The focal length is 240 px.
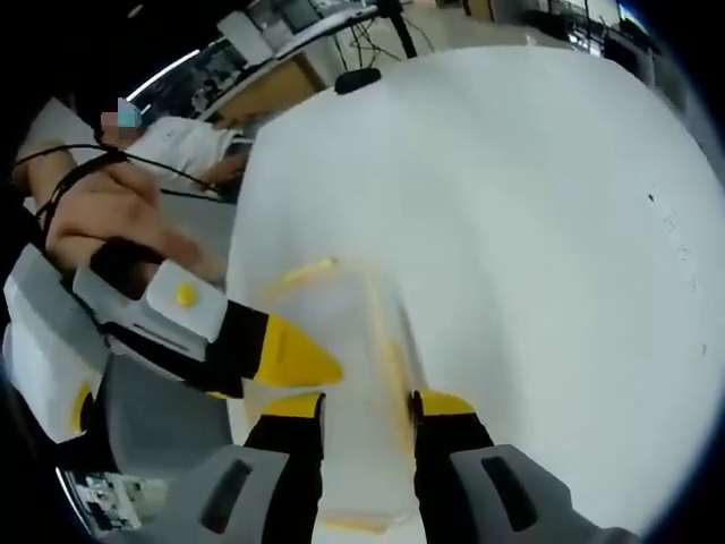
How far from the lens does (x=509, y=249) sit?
180 millimetres

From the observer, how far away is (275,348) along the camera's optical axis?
0.271ft

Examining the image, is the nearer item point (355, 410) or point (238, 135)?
point (355, 410)

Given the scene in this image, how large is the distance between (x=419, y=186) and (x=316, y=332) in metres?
0.182

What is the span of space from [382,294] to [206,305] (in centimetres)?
15.9

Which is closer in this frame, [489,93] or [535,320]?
[535,320]

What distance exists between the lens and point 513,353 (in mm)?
155

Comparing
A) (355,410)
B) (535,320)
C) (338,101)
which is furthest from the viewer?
(338,101)

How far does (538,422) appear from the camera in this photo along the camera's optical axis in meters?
0.127

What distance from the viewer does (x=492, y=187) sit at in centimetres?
20.3

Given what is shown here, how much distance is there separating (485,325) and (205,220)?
1.366 feet

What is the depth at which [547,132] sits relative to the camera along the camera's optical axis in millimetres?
193

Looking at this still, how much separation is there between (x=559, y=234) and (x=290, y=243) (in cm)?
29.1

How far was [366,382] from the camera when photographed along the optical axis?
19.2 cm

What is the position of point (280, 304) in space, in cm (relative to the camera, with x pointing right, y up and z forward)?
(-9.6, -2.7, 25.5)

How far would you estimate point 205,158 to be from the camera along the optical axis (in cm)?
67.4

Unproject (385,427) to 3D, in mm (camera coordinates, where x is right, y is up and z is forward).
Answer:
(16, -123, 173)

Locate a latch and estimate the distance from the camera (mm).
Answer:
[393,368], 188 mm
